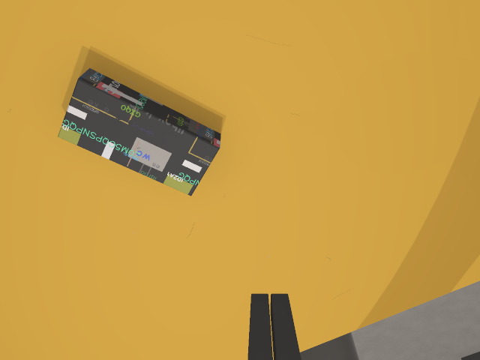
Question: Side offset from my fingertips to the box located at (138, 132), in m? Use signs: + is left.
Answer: +0.086

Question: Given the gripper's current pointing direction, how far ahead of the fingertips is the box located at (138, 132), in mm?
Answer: 145

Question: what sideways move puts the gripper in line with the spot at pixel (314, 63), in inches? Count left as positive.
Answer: -1.6

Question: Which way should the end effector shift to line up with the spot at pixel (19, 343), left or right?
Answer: left

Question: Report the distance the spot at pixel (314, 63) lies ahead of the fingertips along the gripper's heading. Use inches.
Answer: 6.8

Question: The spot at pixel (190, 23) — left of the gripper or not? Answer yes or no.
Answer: Yes

